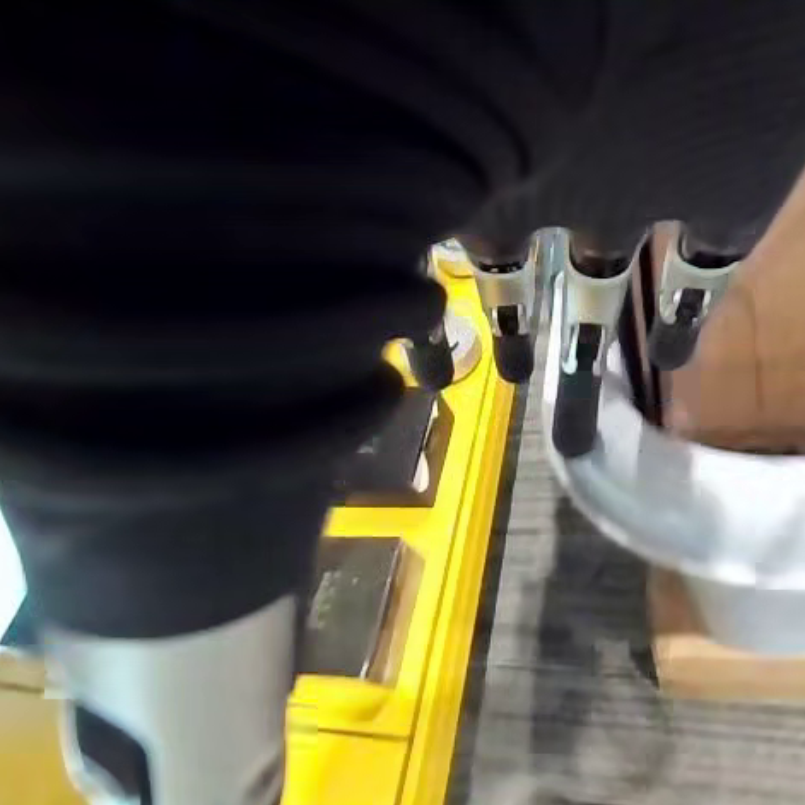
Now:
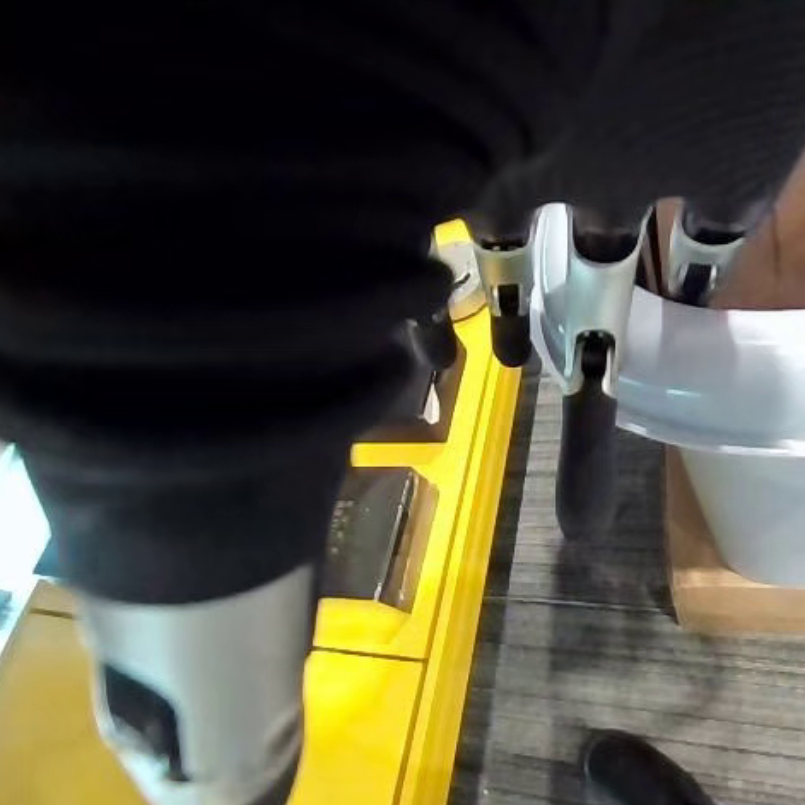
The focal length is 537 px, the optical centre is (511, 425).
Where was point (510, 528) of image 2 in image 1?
[492, 588]
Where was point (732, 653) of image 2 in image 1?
[710, 718]
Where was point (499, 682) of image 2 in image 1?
[479, 750]
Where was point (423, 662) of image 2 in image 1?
[408, 738]
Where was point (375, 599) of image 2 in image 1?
[361, 675]
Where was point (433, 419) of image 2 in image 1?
[422, 487]
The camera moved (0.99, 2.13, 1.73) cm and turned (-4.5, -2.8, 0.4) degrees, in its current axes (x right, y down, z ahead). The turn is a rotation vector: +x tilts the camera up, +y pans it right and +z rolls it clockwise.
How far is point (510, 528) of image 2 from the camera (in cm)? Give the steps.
In image 1: (492, 588)
Lens distortion: small
Corrected for the turn = (492, 588) rotated by (4.5, 2.8, -0.4) degrees = (519, 543)
Disparity in y = 543 - 528 = 15 px
Pixels from centre = 543 - 425 = 118 px
Depth = (focal length · move down - pixels from centre · move ahead) / disparity = (537 · 2.13 - 118 · 1.73) / 15 = (1143.81 - 204.14) / 15 = 939.67 / 15 = 62.6 cm
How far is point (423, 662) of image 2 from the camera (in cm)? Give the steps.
In image 1: (408, 738)
Lens distortion: small
Corrected for the turn = (408, 738) rotated by (4.5, 2.8, -0.4) degrees = (441, 682)
Disparity in y = 682 - 662 = 20 px
Pixels from centre = 682 - 425 = 257 px
Depth = (focal length · move down - pixels from centre · move ahead) / disparity = (537 · 2.13 - 257 · 1.73) / 20 = (1143.81 - 444.61) / 20 = 699.2 / 20 = 35.0 cm
